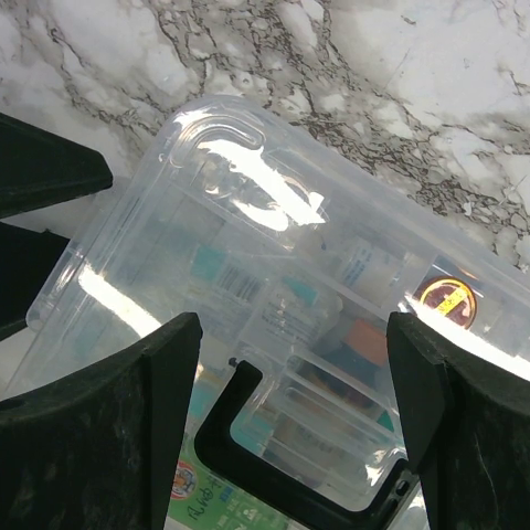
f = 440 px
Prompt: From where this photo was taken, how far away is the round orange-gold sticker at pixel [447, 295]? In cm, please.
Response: 16.2 centimeters.

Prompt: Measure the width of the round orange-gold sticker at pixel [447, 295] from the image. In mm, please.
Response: It's about 14 millimeters across.

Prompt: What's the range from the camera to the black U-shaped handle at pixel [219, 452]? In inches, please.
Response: Around 6.2 inches.

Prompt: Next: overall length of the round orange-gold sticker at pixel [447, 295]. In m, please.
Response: close to 0.022 meters

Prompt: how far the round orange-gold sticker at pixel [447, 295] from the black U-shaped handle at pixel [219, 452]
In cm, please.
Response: About 10.2 centimeters.

